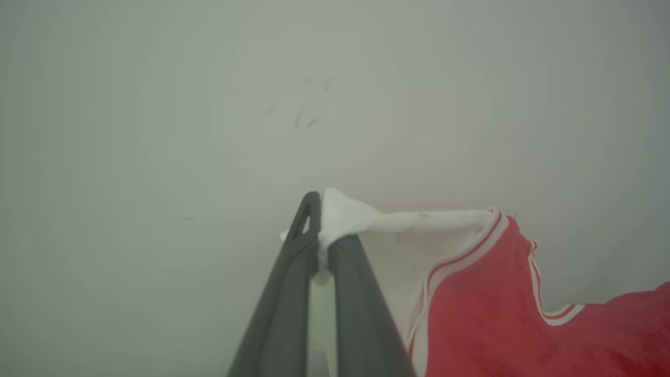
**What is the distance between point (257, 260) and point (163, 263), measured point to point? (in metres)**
0.095 metres.

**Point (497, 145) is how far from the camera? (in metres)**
0.246 metres.

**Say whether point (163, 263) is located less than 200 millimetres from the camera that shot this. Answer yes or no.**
No.

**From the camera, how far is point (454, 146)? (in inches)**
9.5 inches.

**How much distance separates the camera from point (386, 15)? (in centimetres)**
19.8 centimetres.

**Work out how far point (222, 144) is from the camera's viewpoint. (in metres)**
0.222 metres.

